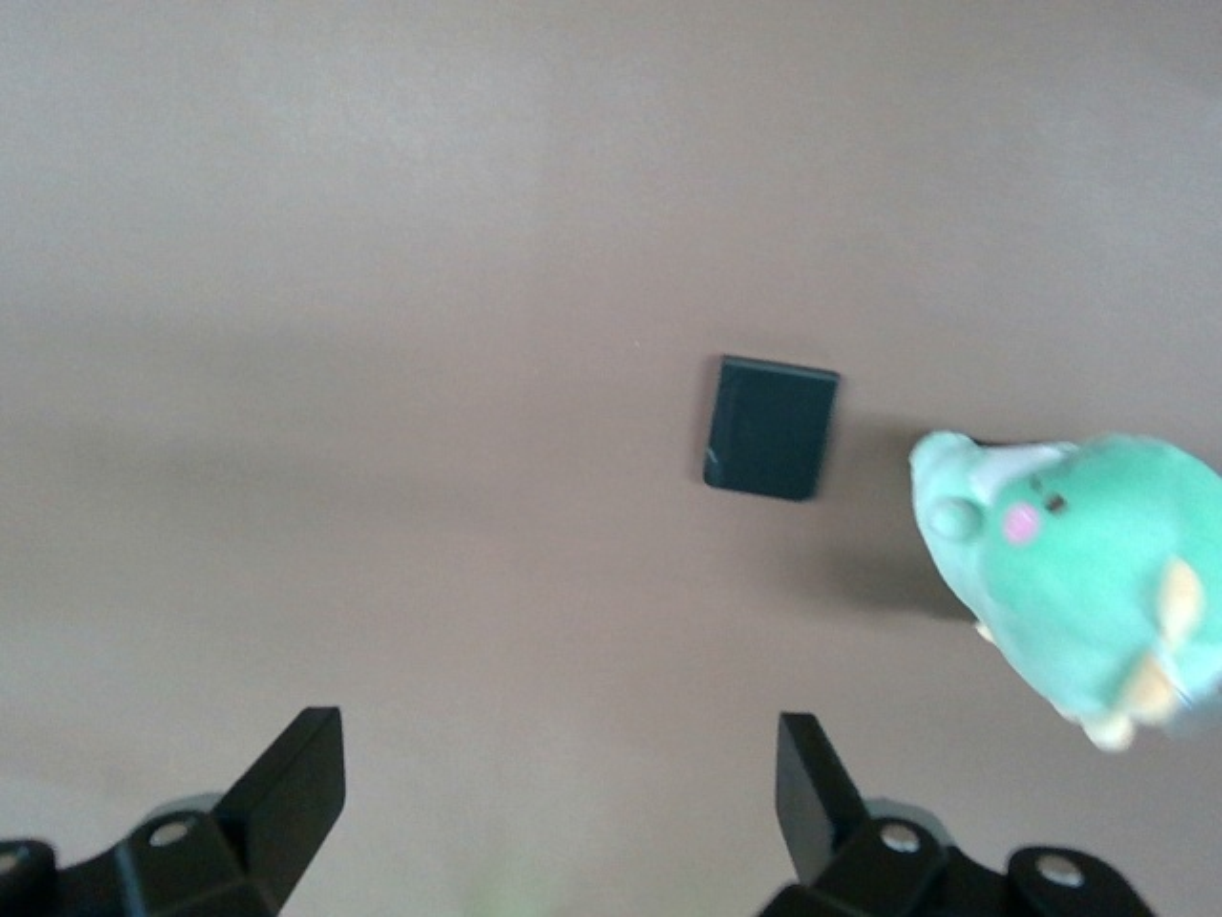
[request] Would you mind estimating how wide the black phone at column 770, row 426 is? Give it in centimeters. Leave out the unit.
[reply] 7.4
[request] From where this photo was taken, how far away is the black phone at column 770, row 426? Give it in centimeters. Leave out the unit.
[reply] 46.5
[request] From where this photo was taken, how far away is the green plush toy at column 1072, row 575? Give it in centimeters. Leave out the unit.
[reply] 29.6
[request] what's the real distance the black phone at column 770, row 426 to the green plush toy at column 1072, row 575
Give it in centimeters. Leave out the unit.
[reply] 20.2
